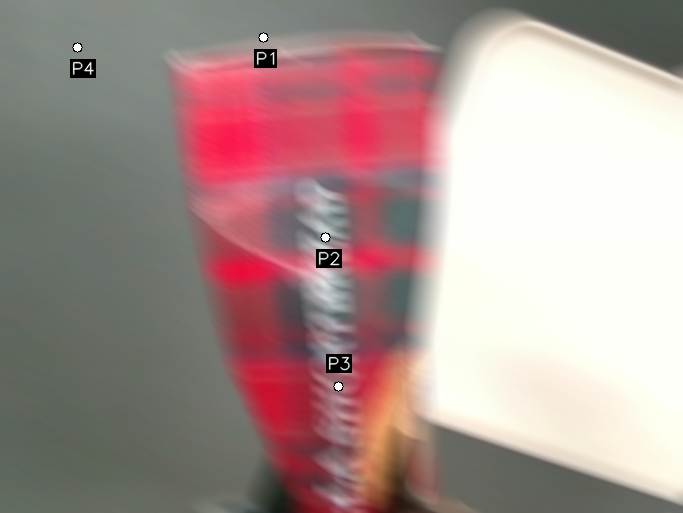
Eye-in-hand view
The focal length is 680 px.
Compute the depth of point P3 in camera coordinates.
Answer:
Its depth is about 0.109 metres.
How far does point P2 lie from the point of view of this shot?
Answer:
0.106 metres.
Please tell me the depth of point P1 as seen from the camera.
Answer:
Somewhere near 0.429 metres.
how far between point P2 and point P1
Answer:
0.353 metres
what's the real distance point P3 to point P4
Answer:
Close to 0.394 metres.
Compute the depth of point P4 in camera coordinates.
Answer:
Point P4 sits about 0.433 metres away.
